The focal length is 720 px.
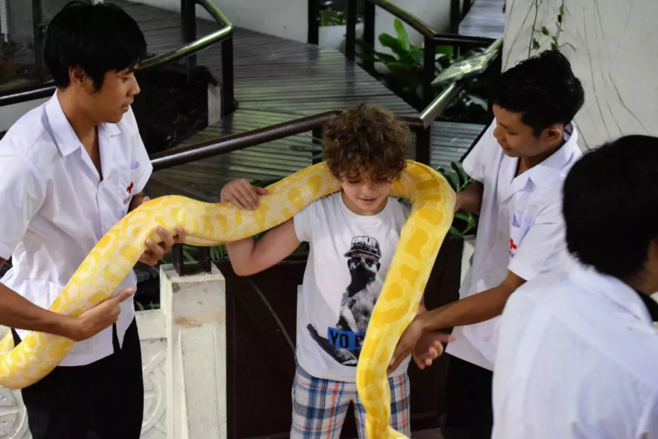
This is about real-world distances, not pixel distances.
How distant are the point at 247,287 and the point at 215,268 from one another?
0.17 metres

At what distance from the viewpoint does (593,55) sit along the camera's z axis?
9.29ft

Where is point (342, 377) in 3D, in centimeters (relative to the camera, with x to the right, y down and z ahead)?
(4, 46, 209)

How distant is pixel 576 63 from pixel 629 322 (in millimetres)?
2041

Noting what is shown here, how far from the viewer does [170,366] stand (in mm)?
2746

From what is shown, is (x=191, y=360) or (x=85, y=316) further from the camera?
(x=191, y=360)

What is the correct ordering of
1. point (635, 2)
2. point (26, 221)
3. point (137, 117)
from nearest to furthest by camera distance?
point (26, 221) < point (635, 2) < point (137, 117)

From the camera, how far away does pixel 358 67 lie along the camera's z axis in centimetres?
694

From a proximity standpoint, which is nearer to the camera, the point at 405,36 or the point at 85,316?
the point at 85,316

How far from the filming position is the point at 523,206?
207 centimetres

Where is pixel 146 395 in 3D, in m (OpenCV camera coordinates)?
(-0.71, 0.68, 2.78)

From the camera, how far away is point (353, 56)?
7.18 meters

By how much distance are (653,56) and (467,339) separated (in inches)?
49.1

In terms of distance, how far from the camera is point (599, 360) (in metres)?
1.08

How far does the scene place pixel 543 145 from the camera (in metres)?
2.05

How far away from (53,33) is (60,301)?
2.30 ft

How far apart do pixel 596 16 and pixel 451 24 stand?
5.43 metres

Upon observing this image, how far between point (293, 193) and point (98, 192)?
55 centimetres

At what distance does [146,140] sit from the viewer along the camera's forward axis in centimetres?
537

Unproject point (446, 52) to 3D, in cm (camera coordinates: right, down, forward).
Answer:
(114, -162, 699)

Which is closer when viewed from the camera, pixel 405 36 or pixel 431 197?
pixel 431 197

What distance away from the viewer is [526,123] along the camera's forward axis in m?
2.00

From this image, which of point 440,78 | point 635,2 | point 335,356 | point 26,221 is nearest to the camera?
point 26,221
